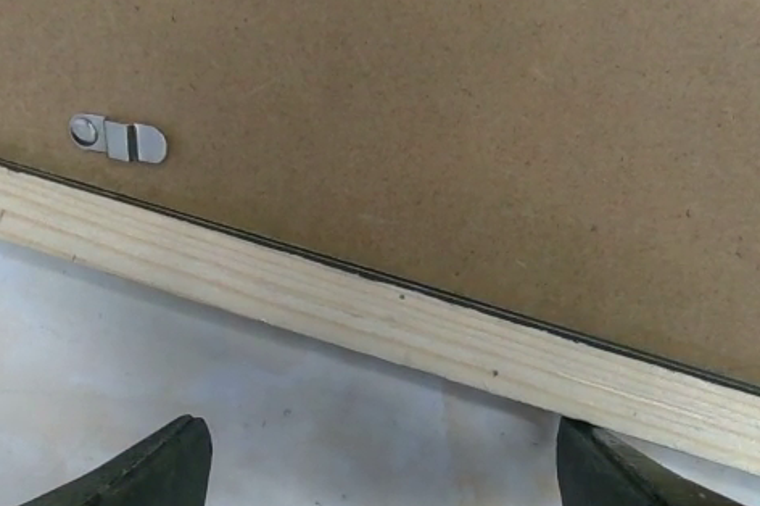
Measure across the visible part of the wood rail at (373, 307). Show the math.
Physical span ≈ 1.5 cm
Endpoints: (360, 351), (382, 282)
Apparent span = sqrt((382 - 360)^2 + (351 - 282)^2) = 72 px
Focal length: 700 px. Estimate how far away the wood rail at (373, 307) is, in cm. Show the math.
Distance = focal length * physical span / apparent span = 700 * 1.5 / 72 = 14.6 cm
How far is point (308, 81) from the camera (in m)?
0.142
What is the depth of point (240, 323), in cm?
16.1
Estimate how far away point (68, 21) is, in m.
0.145
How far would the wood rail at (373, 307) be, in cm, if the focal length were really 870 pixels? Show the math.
Distance = focal length * physical span / apparent span = 870 * 1.5 / 72 = 18.1 cm
